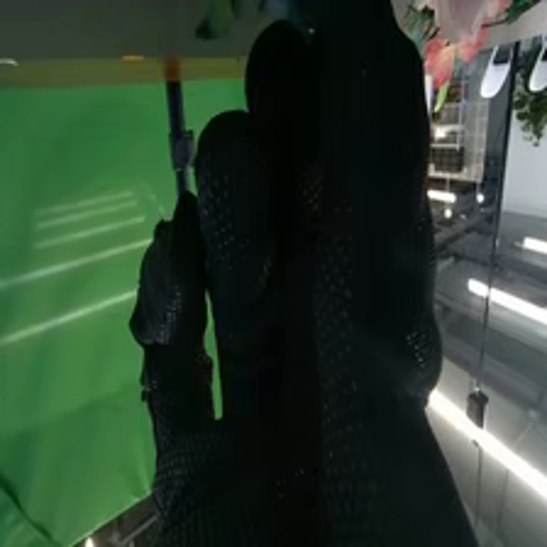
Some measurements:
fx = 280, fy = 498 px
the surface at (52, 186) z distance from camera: 99 centimetres
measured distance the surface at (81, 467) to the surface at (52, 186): 68 centimetres
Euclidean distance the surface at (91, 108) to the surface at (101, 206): 21 centimetres
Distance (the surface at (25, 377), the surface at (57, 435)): 18 centimetres
